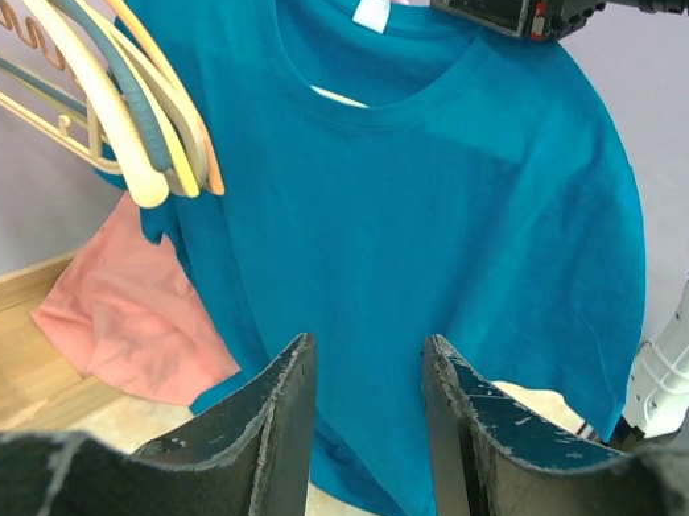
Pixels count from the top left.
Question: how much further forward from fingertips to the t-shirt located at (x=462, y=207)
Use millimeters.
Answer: 203 mm along the approach axis.

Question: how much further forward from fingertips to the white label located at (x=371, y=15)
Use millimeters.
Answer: 302 mm along the approach axis.

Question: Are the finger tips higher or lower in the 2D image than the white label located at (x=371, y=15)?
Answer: In the 2D image, the finger tips appear lower than the white label located at (x=371, y=15).

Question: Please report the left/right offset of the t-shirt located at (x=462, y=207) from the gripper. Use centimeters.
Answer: About 6.6 cm to the right, I think.

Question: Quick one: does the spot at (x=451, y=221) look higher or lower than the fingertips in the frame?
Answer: The spot at (x=451, y=221) is higher in the frame.

